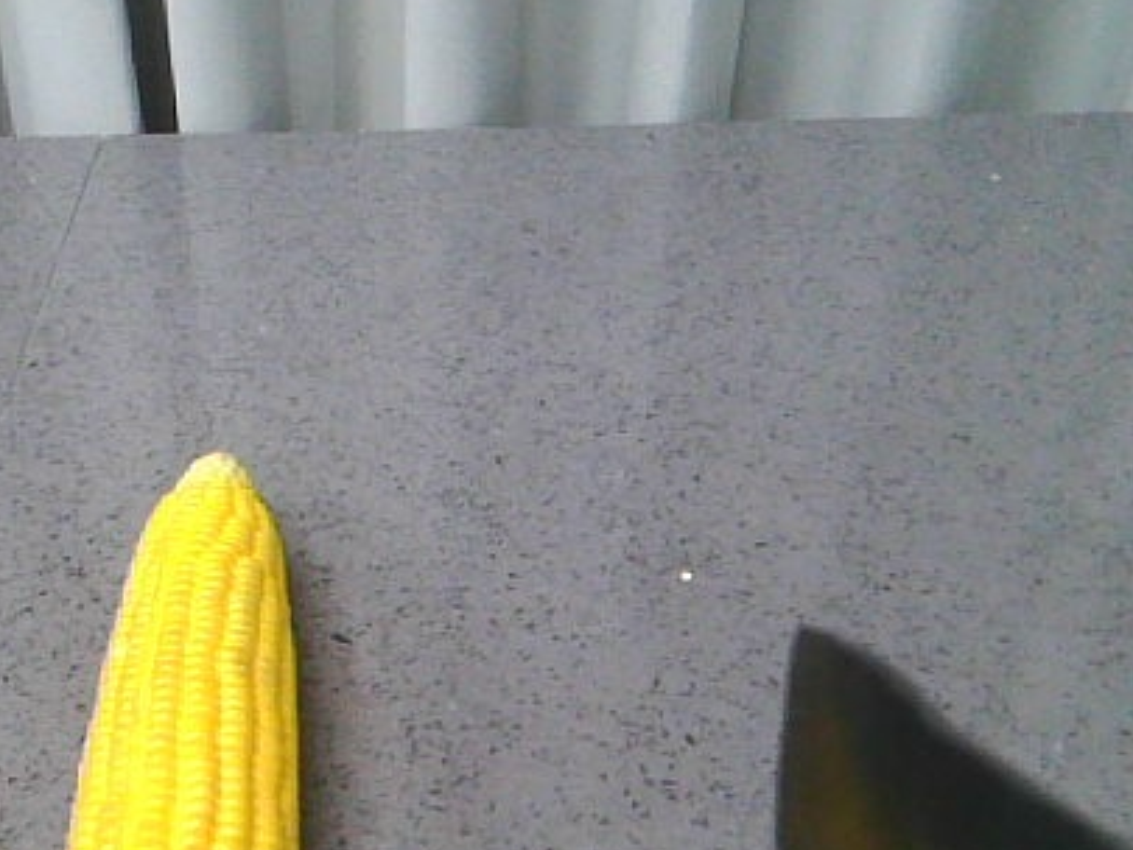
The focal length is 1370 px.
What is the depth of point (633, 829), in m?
0.340
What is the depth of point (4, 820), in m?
0.345
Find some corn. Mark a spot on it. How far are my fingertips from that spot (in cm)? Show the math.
Where the fingertips would meet: pixel (401, 787), depth ≈ 11.7 cm
Corn: pixel (197, 753), depth ≈ 30.2 cm
Forward = object depth − fingertip depth = 30.2 − 11.7 = 18.5 cm
Right of the fingertips ≈ -4.0 cm
Down from the fingertips ≈ 4.3 cm
Distance = √(forward² + right² + down²) = √(18.5² + (-4.0)² + 4.3²) = 19.4 cm
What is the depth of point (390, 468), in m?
0.461
